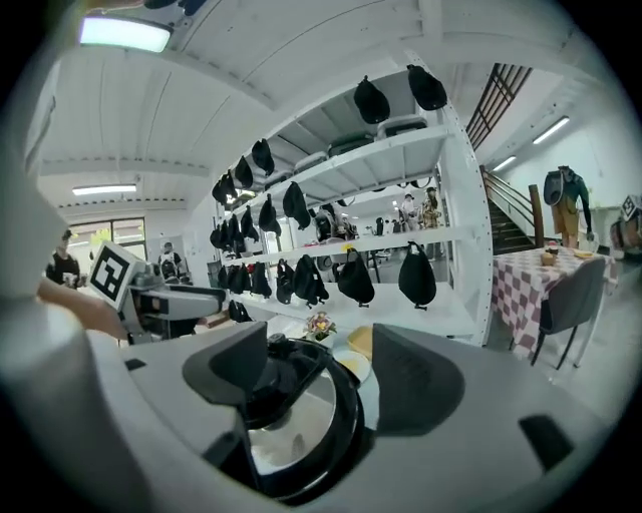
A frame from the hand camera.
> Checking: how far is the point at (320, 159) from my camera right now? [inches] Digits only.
36.8
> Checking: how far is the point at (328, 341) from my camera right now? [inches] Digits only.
20.0
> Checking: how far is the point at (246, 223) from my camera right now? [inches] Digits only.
39.5
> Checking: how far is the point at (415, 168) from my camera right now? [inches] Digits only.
32.7
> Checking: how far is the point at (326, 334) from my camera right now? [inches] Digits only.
19.7
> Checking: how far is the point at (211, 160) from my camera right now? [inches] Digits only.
87.1
